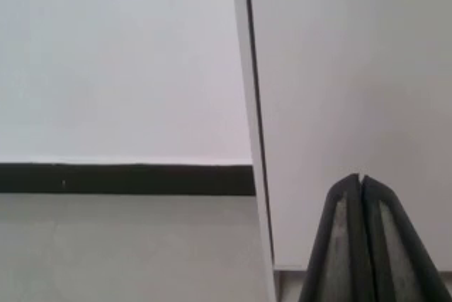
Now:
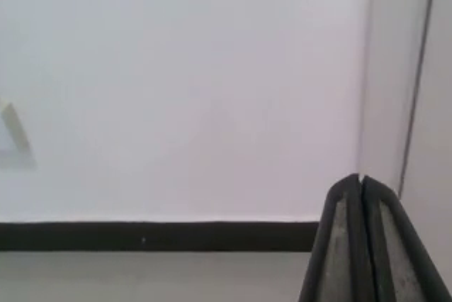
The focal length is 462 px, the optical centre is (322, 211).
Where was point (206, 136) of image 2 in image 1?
[99, 74]
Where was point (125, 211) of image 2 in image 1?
[32, 153]
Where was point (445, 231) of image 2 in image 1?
[311, 180]
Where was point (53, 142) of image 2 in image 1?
out of view
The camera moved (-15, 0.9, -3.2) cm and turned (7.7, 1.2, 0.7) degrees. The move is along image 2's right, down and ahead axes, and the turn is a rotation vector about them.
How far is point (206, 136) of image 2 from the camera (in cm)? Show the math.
Match in image 1: (99, 74)
Lens distortion: small
Without the rotation = (99, 74) rotated by (-7.7, -1.2, -0.7) degrees = (93, 141)
Parallax in x = 93 − 206 = -113 px
Pixels from centre = 93 − 322 = -229 px
Depth = (focal length × move right − pixels from centre × move ahead) ÷ parallax = (462 × (-15) − (-229) × (-3.2)) ÷ (-113) = (-6930 − 732.8) ÷ (-113) = -7662.8 ÷ (-113) = 67.8 cm
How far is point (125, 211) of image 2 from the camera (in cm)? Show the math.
Match in image 1: (32, 153)
Lens distortion: small
Without the rotation = (32, 153) rotated by (-7.7, -1.2, -0.7) degrees = (20, 219)
Parallax in x = 20 − 125 = -105 px
Pixels from centre = 20 − 322 = -302 px
Depth = (focal length × move right − pixels from centre × move ahead) ÷ parallax = (462 × (-15) − (-302) × (-3.2)) ÷ (-105) = (-6930 − 966.4) ÷ (-105) = -7896.4 ÷ (-105) = 75.2 cm
